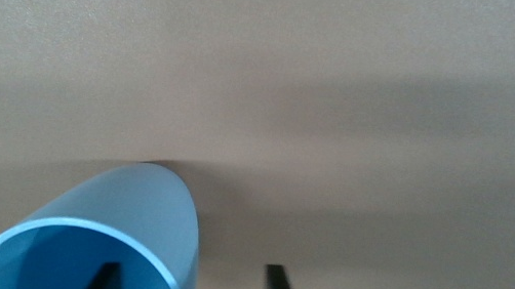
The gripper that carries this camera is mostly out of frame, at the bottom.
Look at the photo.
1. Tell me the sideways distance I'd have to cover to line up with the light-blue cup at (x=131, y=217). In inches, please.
left: 0.8 in
